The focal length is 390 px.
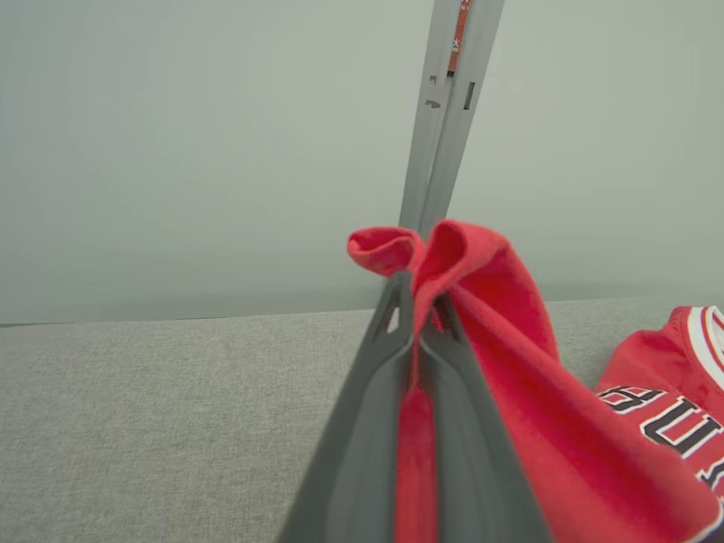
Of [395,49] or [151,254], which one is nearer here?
[395,49]

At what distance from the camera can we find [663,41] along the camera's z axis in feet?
1.44

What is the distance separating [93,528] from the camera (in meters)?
0.21

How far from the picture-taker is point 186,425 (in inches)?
10.06

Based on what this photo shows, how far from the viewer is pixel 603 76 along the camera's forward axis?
0.47 m

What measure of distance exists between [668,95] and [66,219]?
0.85 metres

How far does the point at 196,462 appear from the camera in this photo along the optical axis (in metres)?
0.24

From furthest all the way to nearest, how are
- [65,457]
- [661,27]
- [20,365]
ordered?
1. [661,27]
2. [20,365]
3. [65,457]

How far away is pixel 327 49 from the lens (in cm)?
43.1

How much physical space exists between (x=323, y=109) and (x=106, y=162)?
277 millimetres

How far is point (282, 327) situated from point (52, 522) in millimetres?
179

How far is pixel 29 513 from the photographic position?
0.694 feet

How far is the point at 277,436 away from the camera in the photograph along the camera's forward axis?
252 mm

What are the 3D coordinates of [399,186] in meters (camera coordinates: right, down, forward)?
(0.055, -0.123, 0.552)

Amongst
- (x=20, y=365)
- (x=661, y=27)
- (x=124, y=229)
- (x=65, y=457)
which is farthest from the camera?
(x=124, y=229)

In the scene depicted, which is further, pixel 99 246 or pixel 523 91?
pixel 99 246

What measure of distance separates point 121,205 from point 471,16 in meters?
0.50

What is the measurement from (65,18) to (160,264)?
32.2 centimetres

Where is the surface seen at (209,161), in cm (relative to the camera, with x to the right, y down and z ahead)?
(-19.2, -14.1, 50.9)

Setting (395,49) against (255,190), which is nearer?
(395,49)

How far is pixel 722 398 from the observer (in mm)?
249

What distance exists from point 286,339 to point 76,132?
0.38m

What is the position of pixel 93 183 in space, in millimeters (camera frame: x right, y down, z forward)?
(-341, -113, 518)
